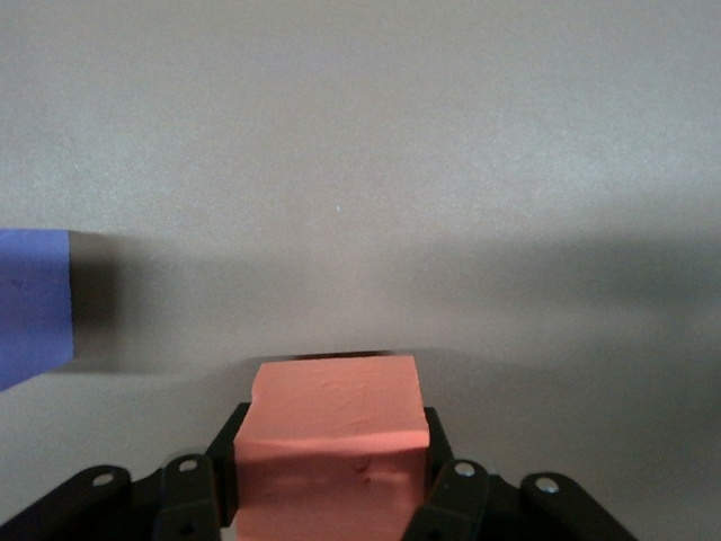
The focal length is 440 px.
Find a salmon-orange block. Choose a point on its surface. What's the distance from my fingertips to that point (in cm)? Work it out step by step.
Where the fingertips would meet: pixel (336, 440), depth: about 16.4 cm
Salmon-orange block: pixel (334, 445), depth: about 12.1 cm
Ahead = object depth - fingertip depth = 12.1 - 16.4 = -4.3 cm
Right of the fingertips: about 0.2 cm
Down from the fingertips: about -1.5 cm
Distance = sqrt(ahead^2 + right^2 + down^2) = sqrt((-4.3)^2 + 0.2^2 + (-1.5)^2) = 4.6 cm
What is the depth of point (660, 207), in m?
0.194
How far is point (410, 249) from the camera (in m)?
0.192
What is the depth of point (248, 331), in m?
0.194
